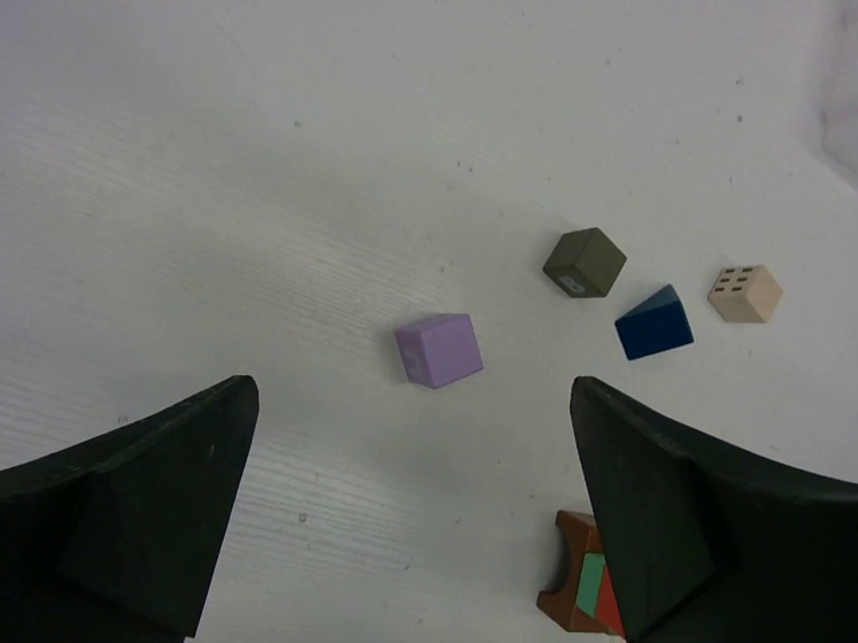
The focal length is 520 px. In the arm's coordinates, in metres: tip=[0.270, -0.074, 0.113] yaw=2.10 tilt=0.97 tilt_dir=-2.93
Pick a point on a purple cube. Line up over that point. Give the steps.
Purple cube: pixel (439, 348)
Going straight down, the gripper lands at: (319, 388)
Error right in the picture ≈ 0.051 m
Error up in the picture ≈ 0.019 m
Picture right, in the arm's axes = (cos(yaw), sin(yaw)) = (cos(2.10), sin(2.10)) = (-0.505, 0.863)
Picture up, in the arm's axes = (-sin(yaw), cos(yaw)) = (-0.863, -0.505)
Move = error right * picture right + error up * picture up = 0.051 * (-0.505, 0.863) + 0.019 * (-0.863, -0.505) = (-0.042, 0.034) m
Target = tip + move = (0.270, -0.074) + (-0.042, 0.034) = (0.228, -0.040) m
Length of the move = sqrt((-0.042)^2 + 0.034^2) = 0.054 m
Lined up to begin with (within 0.02 m)? 0.054 >= 0.02, so no
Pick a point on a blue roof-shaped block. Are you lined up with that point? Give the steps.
Blue roof-shaped block: pixel (656, 323)
Going straight down, the gripper lands at: (319, 388)
Error right in the picture ≈ 0.205 m
Error up in the picture ≈ 0.036 m
Picture right, in the arm's axes = (cos(yaw), sin(yaw)) = (cos(2.10), sin(2.10)) = (-0.505, 0.863)
Picture up, in the arm's axes = (-sin(yaw), cos(yaw)) = (-0.863, -0.505)
Move = error right * picture right + error up * picture up = 0.205 * (-0.505, 0.863) + 0.036 * (-0.863, -0.505) = (-0.135, 0.159) m
Target = tip + move = (0.270, -0.074) + (-0.135, 0.159) = (0.135, 0.085) m
Length of the move = sqrt((-0.135)^2 + 0.159^2) = 0.209 m
Lined up (within 0.02 m)? 0.209 >= 0.02, so no
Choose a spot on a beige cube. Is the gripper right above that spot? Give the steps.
Beige cube: pixel (747, 294)
Going straight down, the gripper lands at: (319, 388)
Error right in the picture ≈ 0.278 m
Error up in the picture ≈ 0.057 m
Picture right, in the arm's axes = (cos(yaw), sin(yaw)) = (cos(2.10), sin(2.10)) = (-0.505, 0.863)
Picture up, in the arm's axes = (-sin(yaw), cos(yaw)) = (-0.863, -0.505)
Move = error right * picture right + error up * picture up = 0.278 * (-0.505, 0.863) + 0.057 * (-0.863, -0.505) = (-0.190, 0.211) m
Target = tip + move = (0.270, -0.074) + (-0.190, 0.211) = (0.080, 0.137) m
Length of the move = sqrt((-0.190)^2 + 0.211^2) = 0.284 m
Lined up (within 0.02 m)? 0.284 >= 0.02, so no
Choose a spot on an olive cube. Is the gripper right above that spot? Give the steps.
Olive cube: pixel (586, 263)
Going straight down, the gripper lands at: (319, 388)
Error right in the picture ≈ 0.139 m
Error up in the picture ≈ 0.067 m
Picture right, in the arm's axes = (cos(yaw), sin(yaw)) = (cos(2.10), sin(2.10)) = (-0.505, 0.863)
Picture up, in the arm's axes = (-sin(yaw), cos(yaw)) = (-0.863, -0.505)
Move = error right * picture right + error up * picture up = 0.139 * (-0.505, 0.863) + 0.067 * (-0.863, -0.505) = (-0.128, 0.086) m
Target = tip + move = (0.270, -0.074) + (-0.128, 0.086) = (0.142, 0.012) m
Length of the move = sqrt((-0.128)^2 + 0.086^2) = 0.154 m
Lined up (within 0.02 m)? 0.154 >= 0.02, so no
